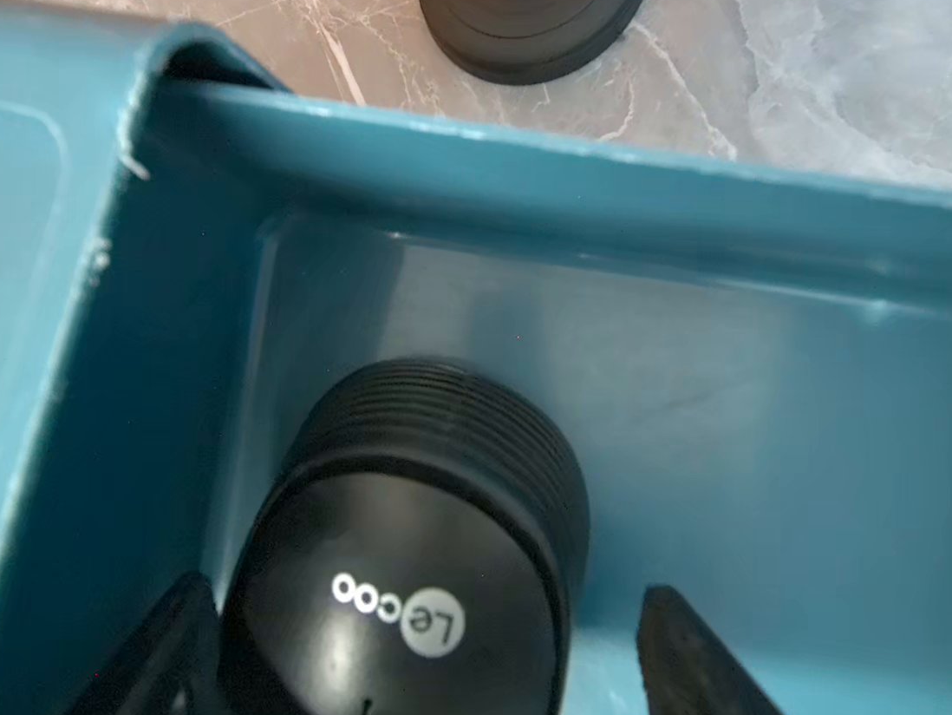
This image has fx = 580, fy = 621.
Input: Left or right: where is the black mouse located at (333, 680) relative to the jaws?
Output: Left.
